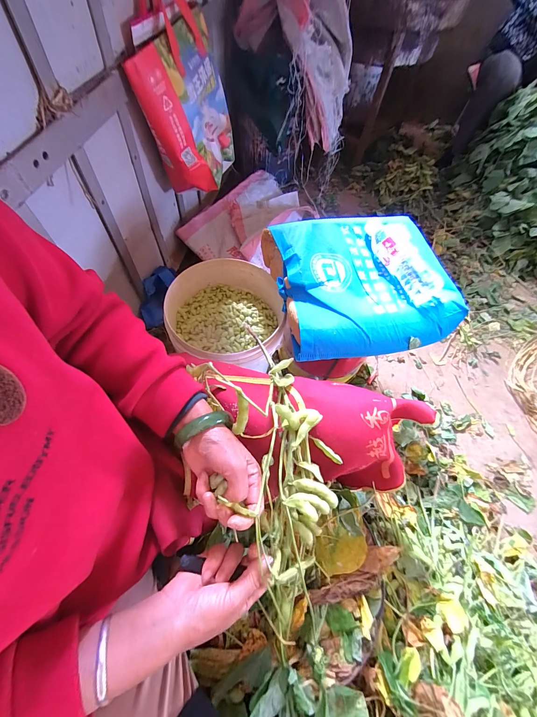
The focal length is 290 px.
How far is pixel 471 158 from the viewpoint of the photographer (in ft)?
3.833

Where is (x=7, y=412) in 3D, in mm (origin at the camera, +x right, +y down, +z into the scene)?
(-158, 33, 173)

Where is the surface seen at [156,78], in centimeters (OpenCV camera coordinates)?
(-21.9, -54.7, 56.0)

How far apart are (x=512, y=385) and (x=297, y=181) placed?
1104 mm

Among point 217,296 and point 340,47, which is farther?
point 340,47

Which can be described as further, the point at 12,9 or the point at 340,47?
the point at 340,47

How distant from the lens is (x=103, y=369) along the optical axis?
0.317m

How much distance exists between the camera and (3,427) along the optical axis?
0.570 ft

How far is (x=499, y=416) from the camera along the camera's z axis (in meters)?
0.870

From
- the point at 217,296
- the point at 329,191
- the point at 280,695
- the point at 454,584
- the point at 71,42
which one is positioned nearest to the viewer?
the point at 280,695

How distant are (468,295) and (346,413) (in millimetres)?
989

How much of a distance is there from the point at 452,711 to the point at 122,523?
0.508 m

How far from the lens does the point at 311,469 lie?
1.090 ft

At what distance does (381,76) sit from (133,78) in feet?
3.228

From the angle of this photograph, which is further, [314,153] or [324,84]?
[314,153]

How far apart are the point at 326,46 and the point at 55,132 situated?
0.919 m

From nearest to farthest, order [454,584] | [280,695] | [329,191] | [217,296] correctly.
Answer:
[280,695] < [454,584] < [217,296] < [329,191]

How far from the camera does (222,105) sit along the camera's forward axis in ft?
2.386

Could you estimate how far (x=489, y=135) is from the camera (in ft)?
3.590

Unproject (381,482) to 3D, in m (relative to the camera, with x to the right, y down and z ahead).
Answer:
(0.184, 0.202, 0.467)

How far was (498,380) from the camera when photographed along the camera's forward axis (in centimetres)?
92.1

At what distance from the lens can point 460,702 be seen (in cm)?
39.1

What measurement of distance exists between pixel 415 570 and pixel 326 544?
0.629ft
